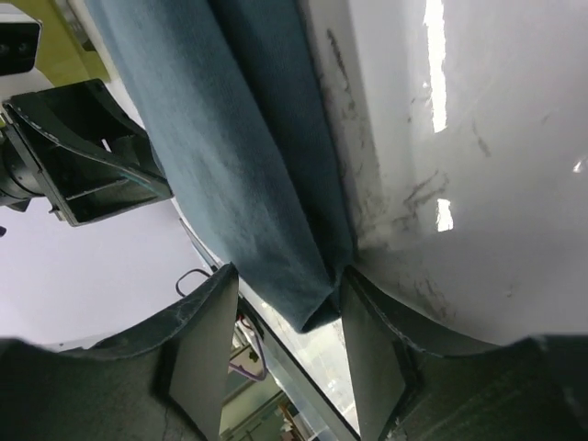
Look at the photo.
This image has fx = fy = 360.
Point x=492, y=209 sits 72 mm from the camera.
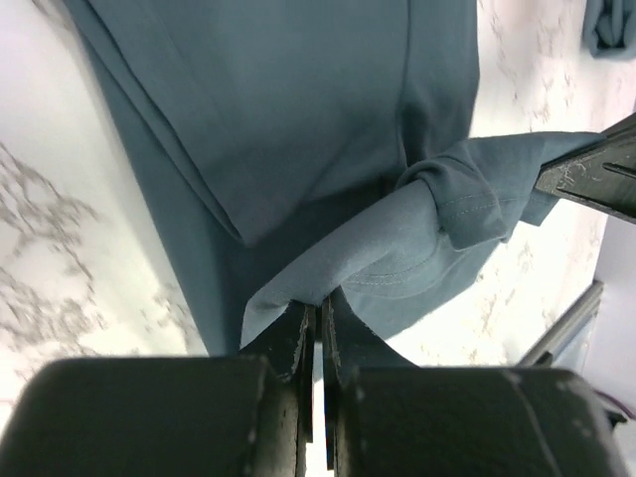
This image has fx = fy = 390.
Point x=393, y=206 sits 160 mm from the camera.
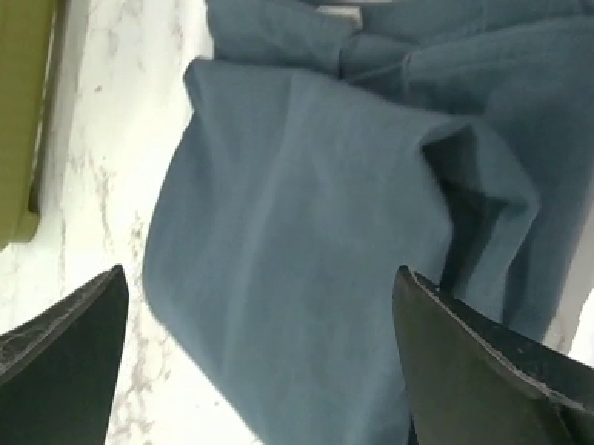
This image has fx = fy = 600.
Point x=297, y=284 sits 244 mm from the camera.
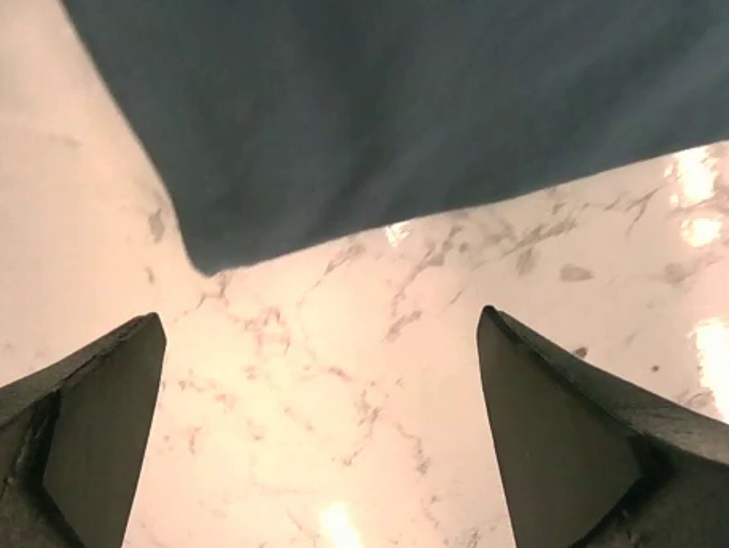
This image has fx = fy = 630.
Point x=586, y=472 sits 92 mm from the camera.
